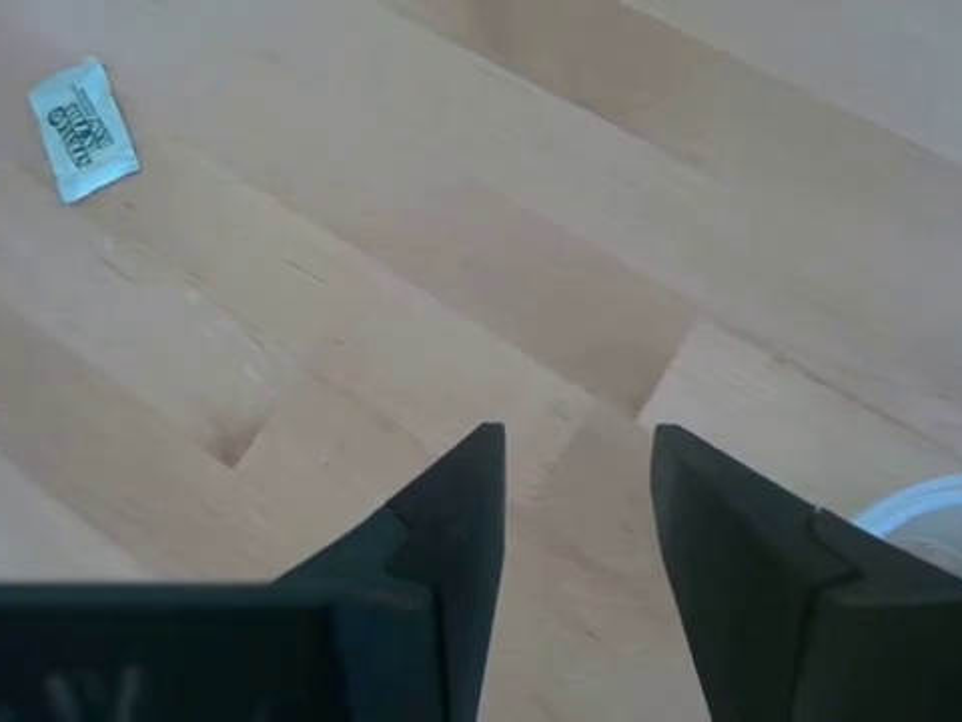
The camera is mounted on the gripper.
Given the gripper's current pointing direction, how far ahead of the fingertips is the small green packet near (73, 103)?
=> 20.4 centimetres
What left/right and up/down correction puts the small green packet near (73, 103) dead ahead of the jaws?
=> left by 20.5 centimetres, up by 6.2 centimetres
